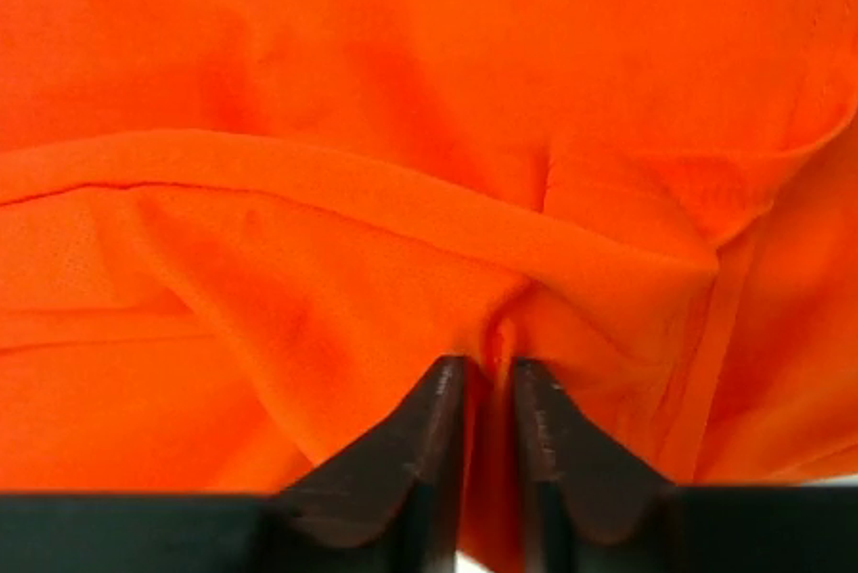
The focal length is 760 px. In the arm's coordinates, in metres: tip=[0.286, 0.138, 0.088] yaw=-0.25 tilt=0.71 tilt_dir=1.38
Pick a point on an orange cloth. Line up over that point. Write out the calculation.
Orange cloth: pixel (299, 46)
Spot straight below the gripper: (487, 374)
Gap right in the image ≈ -0.057 m
Gap up in the image ≈ 0.074 m
Image right, in the arm's axes = (cos(yaw), sin(yaw)) = (cos(-0.25), sin(-0.25)) = (0.969, -0.247)
Image up, in the arm's axes = (-sin(yaw), cos(yaw)) = (0.247, 0.969)
Move = gap right × image right + gap up × image up = -0.057 × (0.969, -0.247) + 0.074 × (0.247, 0.969) = (-0.037, 0.086) m
New position = tip + move = (0.286, 0.138) + (-0.037, 0.086) = (0.249, 0.224) m
Distance to move = √((-0.037)² + 0.086²) = 0.094 m
Lined up to begin with (within 0.02 m)? 0.094 ≥ 0.02, so no
